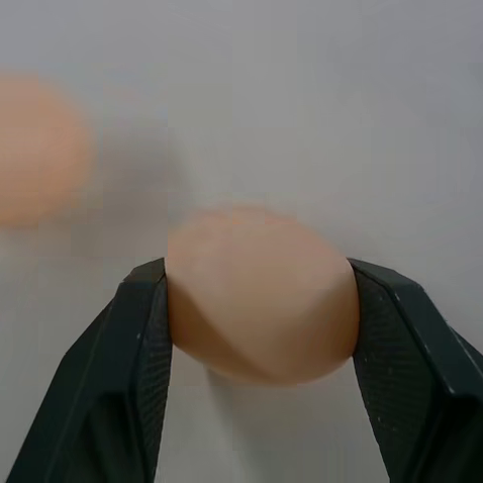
Question: Looking at the egg at (263, 295), how wide is it?
[A] 4cm
[B] 8cm
Answer: [A] 4cm

